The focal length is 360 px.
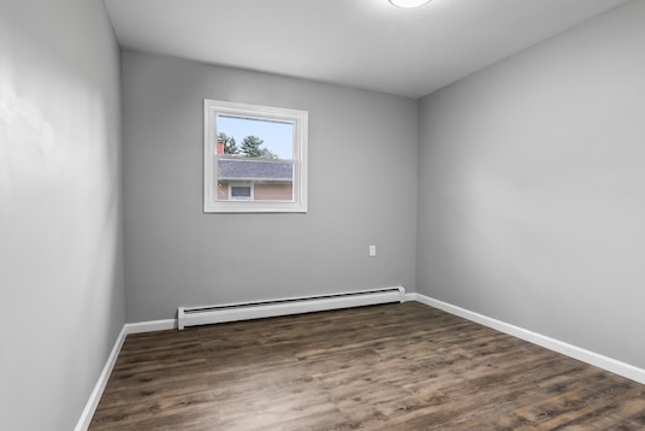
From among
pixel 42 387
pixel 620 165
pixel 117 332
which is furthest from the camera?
pixel 117 332

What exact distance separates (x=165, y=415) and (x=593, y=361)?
9.27 ft

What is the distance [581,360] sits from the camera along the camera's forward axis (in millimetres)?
2559

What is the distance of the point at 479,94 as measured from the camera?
3.53m

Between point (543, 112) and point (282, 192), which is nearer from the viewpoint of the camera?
point (543, 112)

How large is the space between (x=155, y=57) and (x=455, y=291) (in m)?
3.73

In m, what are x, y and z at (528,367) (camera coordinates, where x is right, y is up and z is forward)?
(1.46, -1.08, 2.47)

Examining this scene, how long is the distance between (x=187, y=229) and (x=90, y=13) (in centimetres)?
186

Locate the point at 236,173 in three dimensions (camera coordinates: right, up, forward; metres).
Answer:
(-0.87, 0.42, 3.72)

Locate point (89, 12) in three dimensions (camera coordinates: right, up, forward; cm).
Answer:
(-129, 113, 210)

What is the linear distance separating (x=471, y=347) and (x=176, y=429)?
86.7 inches

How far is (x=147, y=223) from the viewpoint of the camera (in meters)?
3.36

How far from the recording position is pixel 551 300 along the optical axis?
2809mm

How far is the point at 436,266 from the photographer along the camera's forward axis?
162 inches

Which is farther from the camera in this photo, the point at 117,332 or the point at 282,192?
the point at 282,192

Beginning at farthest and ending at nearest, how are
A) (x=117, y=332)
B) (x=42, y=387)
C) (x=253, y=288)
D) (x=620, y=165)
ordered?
(x=253, y=288) → (x=117, y=332) → (x=620, y=165) → (x=42, y=387)

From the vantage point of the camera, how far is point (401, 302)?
428cm

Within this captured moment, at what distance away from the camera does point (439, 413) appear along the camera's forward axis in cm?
191

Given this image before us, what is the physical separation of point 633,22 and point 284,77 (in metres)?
2.88

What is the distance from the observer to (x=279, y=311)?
3744 millimetres

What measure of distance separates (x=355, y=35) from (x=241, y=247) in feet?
7.24

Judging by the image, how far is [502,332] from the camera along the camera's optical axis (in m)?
3.20

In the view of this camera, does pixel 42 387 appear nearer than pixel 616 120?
Yes
